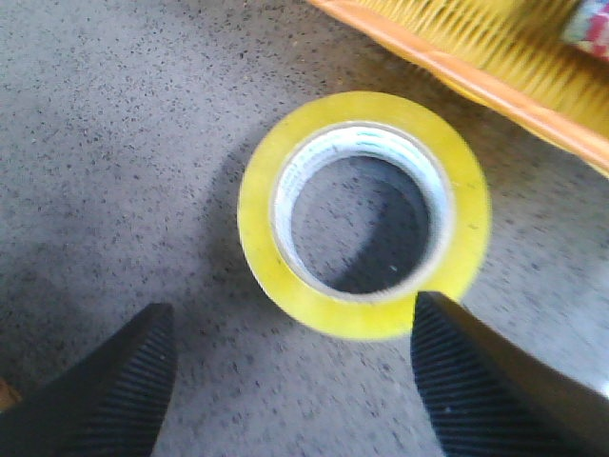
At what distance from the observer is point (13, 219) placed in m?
0.300

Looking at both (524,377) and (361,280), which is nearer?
(524,377)

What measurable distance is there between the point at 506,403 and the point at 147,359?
68 mm

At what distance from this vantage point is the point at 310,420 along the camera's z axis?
0.827 ft

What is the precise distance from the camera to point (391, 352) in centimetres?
25.3

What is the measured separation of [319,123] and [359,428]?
16.1cm

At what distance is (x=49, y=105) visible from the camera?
314mm

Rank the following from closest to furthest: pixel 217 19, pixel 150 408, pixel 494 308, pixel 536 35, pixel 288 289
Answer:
pixel 150 408 < pixel 288 289 < pixel 494 308 < pixel 536 35 < pixel 217 19

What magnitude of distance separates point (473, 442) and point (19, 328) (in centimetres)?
28.2

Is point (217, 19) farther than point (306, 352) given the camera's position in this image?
Yes

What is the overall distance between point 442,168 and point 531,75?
0.320 feet

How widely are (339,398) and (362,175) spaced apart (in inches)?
4.88

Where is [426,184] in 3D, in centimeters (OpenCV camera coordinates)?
(6.2, -1.2, 23.8)

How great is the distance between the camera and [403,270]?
0.260 meters

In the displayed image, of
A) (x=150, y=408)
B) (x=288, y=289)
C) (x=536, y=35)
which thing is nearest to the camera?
(x=150, y=408)

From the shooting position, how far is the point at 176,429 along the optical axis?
259 mm

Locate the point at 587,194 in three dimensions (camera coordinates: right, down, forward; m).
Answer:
(0.153, -0.007, 0.255)

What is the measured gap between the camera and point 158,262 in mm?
280

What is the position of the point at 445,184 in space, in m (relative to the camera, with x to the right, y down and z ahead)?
(0.067, -0.011, 0.222)

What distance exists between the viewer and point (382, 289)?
259mm

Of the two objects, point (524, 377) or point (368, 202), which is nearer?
point (524, 377)

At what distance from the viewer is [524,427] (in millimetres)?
70

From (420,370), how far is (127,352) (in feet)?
0.220
